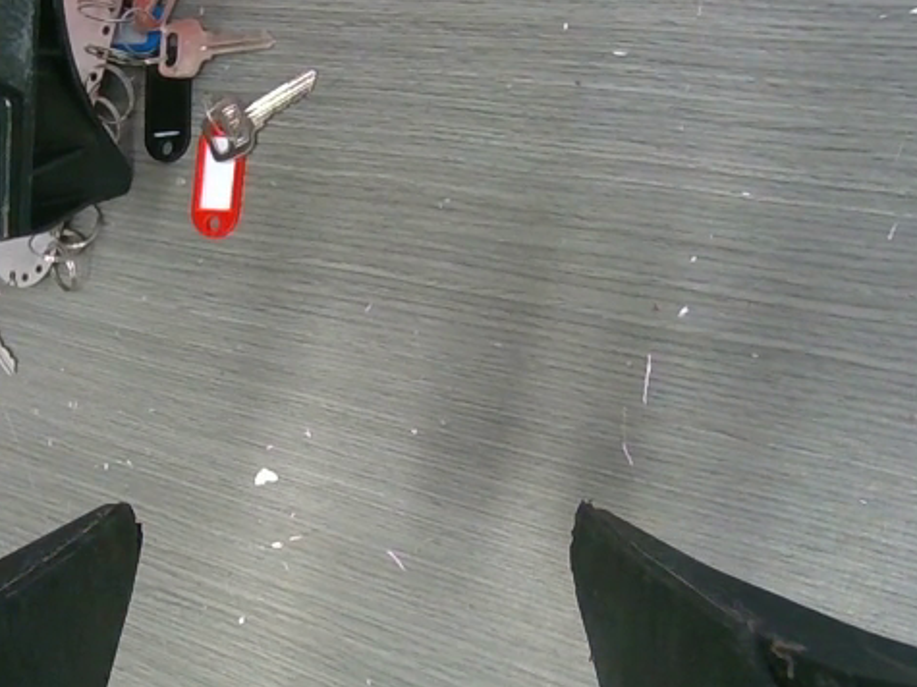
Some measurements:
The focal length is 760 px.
Prompt: Because of the red tag at pixel <221, 178>, which side of the frame is the safe lane, right or left?
Response: right

Prompt: Starting from the centre of the picture, which direction leads away from the red tag at pixel <221, 178>, left or right?
Response: right

